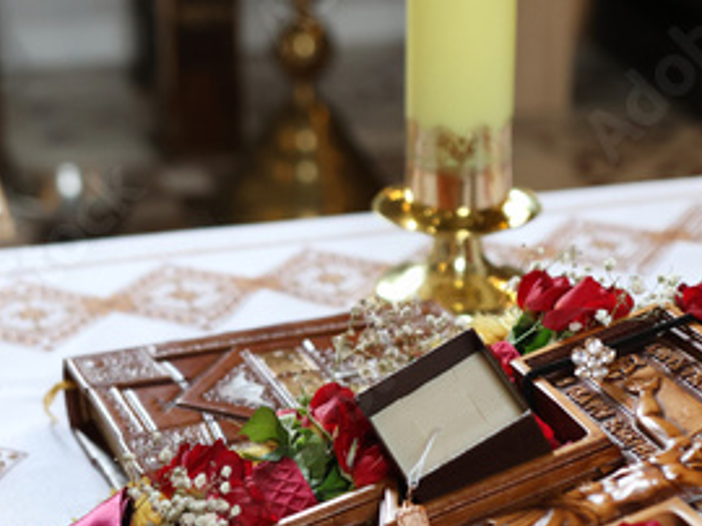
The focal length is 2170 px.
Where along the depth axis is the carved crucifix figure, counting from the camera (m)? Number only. 0.951
